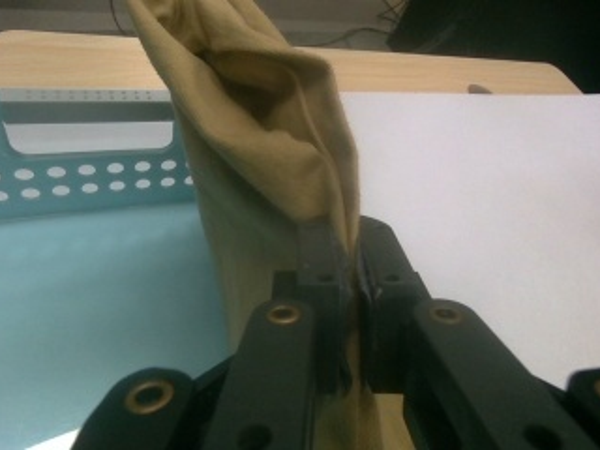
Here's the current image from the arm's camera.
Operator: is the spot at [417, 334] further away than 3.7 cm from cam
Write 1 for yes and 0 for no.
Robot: 1
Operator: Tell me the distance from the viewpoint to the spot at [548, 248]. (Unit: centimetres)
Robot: Roughly 38.1 cm.
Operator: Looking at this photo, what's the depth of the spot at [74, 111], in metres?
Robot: Estimated at 0.199 m.
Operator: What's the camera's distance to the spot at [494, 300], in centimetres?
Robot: It's about 32.4 cm away.
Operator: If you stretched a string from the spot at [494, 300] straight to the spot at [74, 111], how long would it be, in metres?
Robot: It's about 0.316 m.
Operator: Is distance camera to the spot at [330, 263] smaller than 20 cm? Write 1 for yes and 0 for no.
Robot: 1
